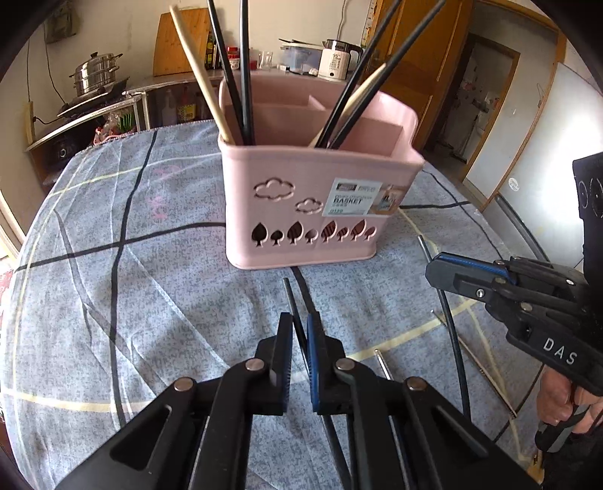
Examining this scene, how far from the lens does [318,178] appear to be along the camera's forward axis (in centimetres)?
13.8

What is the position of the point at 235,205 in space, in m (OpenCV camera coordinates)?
(-0.041, -0.035, 0.146)

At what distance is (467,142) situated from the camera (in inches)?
104.96

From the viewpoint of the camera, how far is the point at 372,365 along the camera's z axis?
15.5 cm

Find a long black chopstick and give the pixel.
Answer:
[450, 332]

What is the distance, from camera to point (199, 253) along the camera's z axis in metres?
0.19

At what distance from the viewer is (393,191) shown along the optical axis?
159 mm

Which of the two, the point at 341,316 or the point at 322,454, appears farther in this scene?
the point at 341,316

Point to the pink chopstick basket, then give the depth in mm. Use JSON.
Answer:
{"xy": [301, 210], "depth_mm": 160}

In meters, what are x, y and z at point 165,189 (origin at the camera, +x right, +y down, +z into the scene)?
(-0.156, -0.081, 0.232)

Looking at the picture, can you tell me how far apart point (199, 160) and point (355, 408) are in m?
0.32

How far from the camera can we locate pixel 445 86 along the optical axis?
42.69 inches

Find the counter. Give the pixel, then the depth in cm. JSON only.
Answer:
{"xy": [124, 210], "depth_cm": 20.3}

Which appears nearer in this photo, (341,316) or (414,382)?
(414,382)

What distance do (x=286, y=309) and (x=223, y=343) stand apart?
54 millimetres

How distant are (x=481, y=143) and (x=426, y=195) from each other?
2696 millimetres

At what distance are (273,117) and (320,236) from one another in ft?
0.33

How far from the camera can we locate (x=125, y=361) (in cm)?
12.0

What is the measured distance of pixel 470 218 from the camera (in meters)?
0.31
